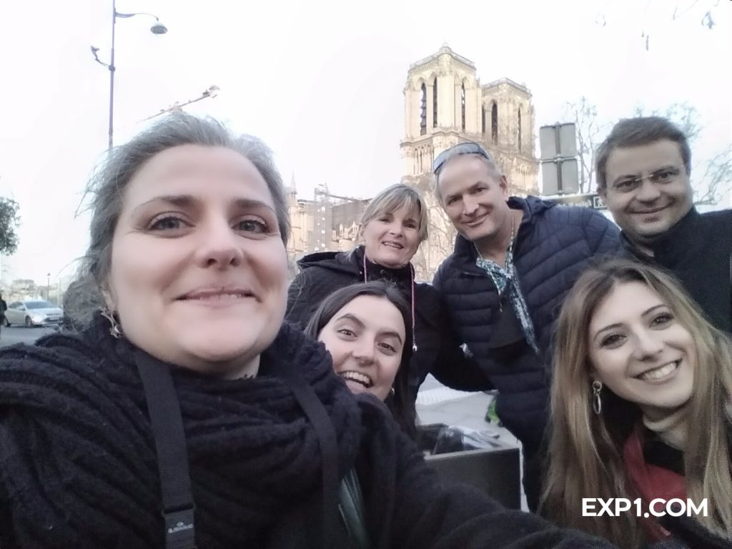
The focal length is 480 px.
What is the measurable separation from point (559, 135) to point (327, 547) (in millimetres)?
5868

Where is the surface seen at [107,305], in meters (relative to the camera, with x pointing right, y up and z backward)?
(-0.56, -0.07, -1.03)

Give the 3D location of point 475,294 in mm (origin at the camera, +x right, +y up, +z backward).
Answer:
(508, -94, -2227)

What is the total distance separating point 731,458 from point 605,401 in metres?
0.36

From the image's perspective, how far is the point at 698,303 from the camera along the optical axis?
1.58 m

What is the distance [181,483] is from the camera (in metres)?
0.81

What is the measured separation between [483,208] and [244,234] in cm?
142

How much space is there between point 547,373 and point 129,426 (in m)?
1.55

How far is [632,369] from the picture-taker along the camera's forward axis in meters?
1.44

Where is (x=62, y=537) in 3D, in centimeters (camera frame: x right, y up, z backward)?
(-48, -41, -75)

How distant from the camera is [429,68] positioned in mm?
22312

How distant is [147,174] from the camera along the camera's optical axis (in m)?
1.01

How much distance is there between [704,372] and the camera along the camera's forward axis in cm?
142

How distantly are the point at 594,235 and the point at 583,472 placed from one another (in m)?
1.05

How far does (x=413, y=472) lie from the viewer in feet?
3.62

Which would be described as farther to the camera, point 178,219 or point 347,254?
point 347,254

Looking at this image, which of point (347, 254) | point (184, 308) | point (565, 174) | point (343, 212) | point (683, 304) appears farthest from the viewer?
point (343, 212)

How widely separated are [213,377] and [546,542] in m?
0.75

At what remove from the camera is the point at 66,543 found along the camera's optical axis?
758mm

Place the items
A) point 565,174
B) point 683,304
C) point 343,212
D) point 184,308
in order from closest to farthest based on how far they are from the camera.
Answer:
1. point 184,308
2. point 683,304
3. point 565,174
4. point 343,212

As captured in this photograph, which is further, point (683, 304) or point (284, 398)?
point (683, 304)

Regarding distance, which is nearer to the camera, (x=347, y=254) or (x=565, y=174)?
(x=347, y=254)

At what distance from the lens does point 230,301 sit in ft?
3.14
